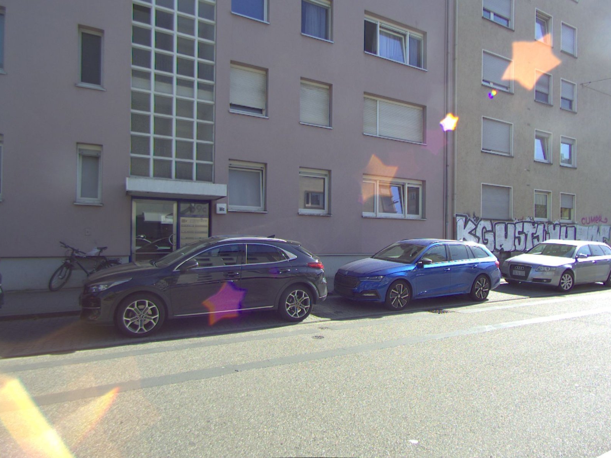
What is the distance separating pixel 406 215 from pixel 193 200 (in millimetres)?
7501

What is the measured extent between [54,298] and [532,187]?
18.9 metres

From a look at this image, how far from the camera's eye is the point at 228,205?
11139 millimetres

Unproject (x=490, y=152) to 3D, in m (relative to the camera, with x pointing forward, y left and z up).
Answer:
(16.08, -8.03, 3.19)

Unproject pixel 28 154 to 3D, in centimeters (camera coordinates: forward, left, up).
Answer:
(885, 632, 163)

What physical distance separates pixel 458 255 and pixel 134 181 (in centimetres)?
787

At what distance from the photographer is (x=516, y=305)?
836cm

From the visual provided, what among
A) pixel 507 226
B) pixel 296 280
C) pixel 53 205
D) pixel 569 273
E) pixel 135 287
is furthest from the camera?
pixel 507 226

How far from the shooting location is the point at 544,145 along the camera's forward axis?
18.2 meters

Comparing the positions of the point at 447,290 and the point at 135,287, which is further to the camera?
the point at 447,290

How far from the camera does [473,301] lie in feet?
29.2

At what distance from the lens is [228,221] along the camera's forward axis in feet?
35.7

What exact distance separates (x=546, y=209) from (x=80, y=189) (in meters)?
19.4

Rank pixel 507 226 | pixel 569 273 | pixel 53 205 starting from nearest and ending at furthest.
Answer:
pixel 53 205 < pixel 569 273 < pixel 507 226

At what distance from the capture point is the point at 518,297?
30.8 ft

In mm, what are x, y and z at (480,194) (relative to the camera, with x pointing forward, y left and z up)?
(15944, -7569, 1444)

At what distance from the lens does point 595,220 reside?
65.6ft

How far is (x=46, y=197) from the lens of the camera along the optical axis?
898 cm

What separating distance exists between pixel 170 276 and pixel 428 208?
10.9 m

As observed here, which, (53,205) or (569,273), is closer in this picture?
(53,205)

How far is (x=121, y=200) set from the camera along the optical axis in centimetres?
967

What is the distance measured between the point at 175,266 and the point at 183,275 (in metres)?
0.25
